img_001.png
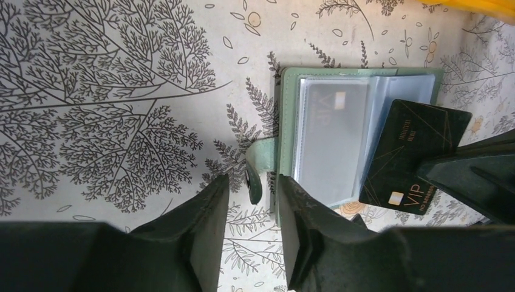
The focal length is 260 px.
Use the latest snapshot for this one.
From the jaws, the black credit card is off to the right as seen in the photo.
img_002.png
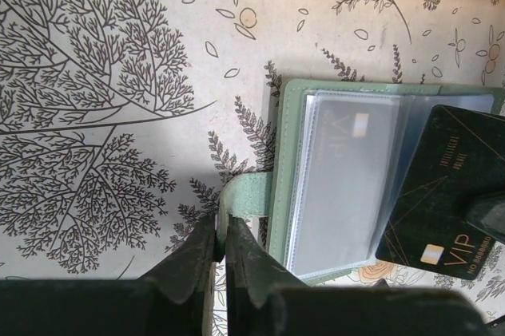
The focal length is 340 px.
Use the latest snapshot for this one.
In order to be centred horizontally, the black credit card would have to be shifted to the left.
